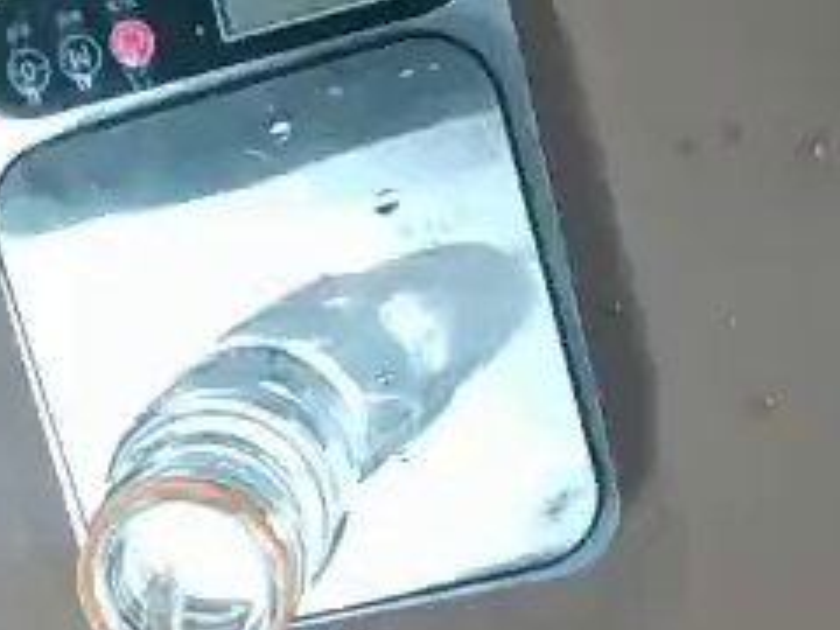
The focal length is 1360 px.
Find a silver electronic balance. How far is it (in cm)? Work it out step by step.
Position in the image: (236, 75)
Endpoints: (12, 313), (543, 169)
Apparent size = sqrt((543 - 12)^2 + (313 - 169)^2) = 550 px
Real size: about 14.1 cm
Distance = focal length * real size / apparent size = 1360 * 14.1 / 550 = 34.9 cm
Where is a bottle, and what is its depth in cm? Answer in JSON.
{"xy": [236, 477], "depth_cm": 25.8}
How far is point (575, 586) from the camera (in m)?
0.386
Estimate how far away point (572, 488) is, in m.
0.346
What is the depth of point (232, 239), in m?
0.344
